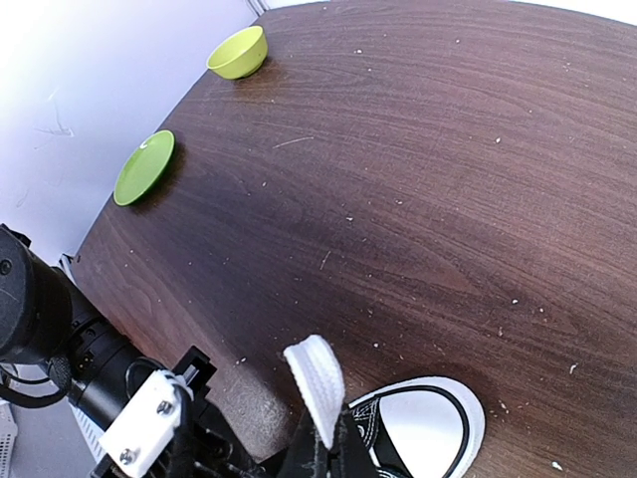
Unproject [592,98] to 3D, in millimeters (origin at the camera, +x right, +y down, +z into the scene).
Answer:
(275, -142, 248)

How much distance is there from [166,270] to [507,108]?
1.393 ft

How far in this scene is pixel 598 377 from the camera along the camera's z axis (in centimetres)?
16.4

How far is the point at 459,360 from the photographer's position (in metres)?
0.215

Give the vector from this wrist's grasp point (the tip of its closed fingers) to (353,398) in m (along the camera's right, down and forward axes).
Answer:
(0.021, 0.067, 0.142)

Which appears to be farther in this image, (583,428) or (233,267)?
(233,267)

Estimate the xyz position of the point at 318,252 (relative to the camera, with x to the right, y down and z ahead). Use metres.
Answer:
(-0.005, 0.014, 0.305)

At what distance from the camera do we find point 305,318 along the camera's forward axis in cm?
28.1

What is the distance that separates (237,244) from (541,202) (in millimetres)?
296

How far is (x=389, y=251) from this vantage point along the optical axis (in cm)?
27.6

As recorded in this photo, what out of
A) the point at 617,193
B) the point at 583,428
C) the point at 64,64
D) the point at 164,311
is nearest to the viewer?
the point at 583,428

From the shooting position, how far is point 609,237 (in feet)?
0.649

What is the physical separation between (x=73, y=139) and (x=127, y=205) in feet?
0.649

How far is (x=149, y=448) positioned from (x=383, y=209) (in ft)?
0.832

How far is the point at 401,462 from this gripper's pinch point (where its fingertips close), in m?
0.120

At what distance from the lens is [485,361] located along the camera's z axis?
0.206 metres

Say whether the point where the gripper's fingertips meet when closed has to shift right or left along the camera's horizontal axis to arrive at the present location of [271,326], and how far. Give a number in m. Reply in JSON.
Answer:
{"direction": "left", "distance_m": 0.048}

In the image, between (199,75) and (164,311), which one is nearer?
(164,311)

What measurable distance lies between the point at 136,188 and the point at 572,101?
0.612 metres

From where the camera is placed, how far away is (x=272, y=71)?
49.5cm

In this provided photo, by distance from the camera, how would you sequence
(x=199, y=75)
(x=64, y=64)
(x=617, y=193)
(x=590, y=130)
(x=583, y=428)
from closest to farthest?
(x=583, y=428)
(x=617, y=193)
(x=590, y=130)
(x=64, y=64)
(x=199, y=75)

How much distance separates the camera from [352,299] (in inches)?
10.68

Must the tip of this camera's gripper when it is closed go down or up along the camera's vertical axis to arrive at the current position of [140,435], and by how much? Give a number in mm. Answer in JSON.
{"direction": "down", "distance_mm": 22}

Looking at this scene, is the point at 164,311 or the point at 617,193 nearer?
the point at 617,193

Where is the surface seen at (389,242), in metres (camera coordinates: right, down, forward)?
(0.055, 0.005, 0.280)

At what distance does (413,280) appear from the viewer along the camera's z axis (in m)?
0.256

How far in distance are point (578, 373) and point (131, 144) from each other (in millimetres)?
772
